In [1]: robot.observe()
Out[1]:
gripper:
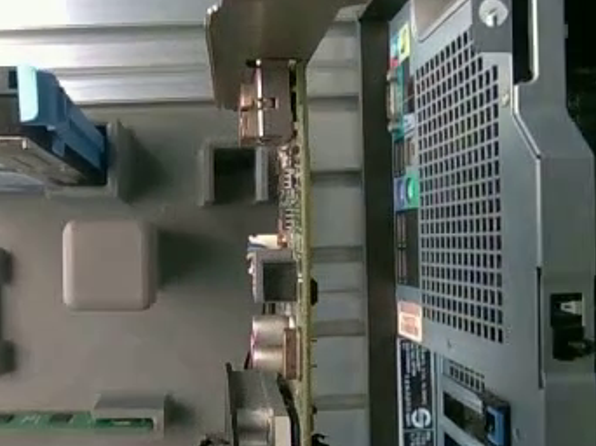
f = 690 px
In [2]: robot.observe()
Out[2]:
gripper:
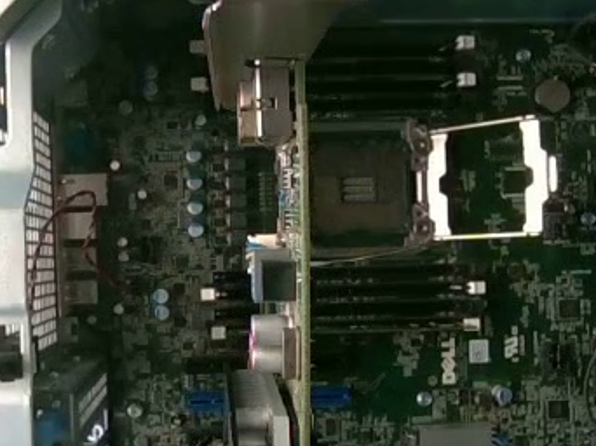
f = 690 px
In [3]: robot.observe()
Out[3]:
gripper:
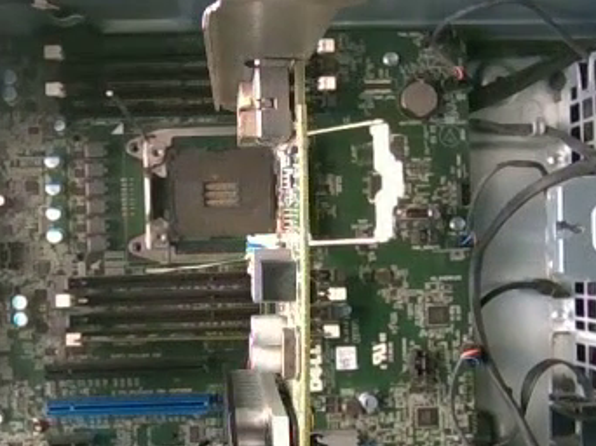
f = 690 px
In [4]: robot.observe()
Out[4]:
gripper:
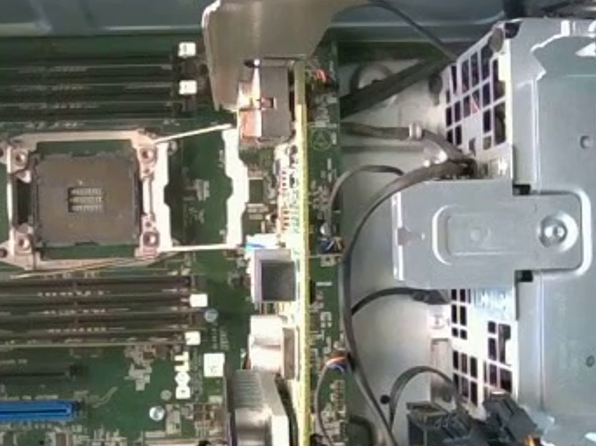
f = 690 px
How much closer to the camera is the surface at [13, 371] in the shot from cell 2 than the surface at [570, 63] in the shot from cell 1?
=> 143 mm
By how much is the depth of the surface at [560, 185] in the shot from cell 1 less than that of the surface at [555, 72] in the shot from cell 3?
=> 218 mm
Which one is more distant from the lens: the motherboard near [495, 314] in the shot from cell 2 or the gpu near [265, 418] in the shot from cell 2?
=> the motherboard
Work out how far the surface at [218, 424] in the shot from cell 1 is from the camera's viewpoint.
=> about 352 mm
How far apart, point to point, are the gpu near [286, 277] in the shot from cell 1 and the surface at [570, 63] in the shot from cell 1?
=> about 279 mm
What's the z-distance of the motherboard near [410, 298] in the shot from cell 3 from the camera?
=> about 395 mm
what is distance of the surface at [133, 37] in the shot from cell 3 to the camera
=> about 380 mm
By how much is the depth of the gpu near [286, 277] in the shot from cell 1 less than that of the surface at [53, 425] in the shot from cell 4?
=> 220 mm
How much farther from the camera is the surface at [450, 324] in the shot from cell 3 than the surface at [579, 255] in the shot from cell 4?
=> 73 mm
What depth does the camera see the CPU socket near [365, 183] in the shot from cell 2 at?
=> about 394 mm
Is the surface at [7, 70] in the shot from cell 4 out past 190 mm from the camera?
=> yes
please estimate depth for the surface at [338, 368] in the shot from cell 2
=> about 387 mm
